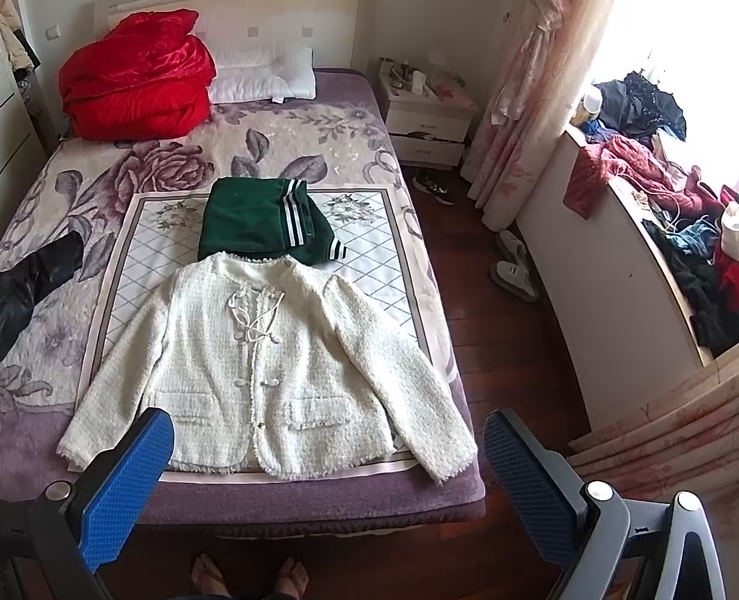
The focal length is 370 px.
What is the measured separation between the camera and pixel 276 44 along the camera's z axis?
4.766 feet

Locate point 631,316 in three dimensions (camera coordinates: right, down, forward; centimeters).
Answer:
(90.4, 5.2, 104.5)

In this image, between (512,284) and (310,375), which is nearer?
(310,375)

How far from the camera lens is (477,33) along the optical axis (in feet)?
5.318

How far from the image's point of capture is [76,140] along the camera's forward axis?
110.2cm

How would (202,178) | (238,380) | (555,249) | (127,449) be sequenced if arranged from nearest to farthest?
(127,449) → (238,380) → (202,178) → (555,249)

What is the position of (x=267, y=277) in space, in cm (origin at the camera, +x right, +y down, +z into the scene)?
(-24.8, -5.5, 88.6)

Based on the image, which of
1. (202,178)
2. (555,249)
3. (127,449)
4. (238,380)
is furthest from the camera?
(555,249)

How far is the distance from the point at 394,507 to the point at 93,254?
1011 millimetres

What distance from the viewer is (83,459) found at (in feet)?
1.822

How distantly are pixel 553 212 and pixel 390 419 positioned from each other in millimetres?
1221

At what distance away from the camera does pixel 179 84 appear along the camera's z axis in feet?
3.622

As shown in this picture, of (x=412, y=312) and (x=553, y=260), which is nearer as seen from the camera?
(x=412, y=312)

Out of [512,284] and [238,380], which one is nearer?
[238,380]

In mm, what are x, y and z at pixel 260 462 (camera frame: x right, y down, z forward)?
(-204, 312, 643)

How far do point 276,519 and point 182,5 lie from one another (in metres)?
2.025

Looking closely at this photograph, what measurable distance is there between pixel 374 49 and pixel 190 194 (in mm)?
1310

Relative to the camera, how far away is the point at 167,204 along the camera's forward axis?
986 mm

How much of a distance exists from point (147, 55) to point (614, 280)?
1921 millimetres

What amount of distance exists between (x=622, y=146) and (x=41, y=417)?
6.995ft

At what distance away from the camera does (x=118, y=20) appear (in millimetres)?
1122

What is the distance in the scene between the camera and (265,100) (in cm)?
137.5

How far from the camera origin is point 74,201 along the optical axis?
0.927 meters
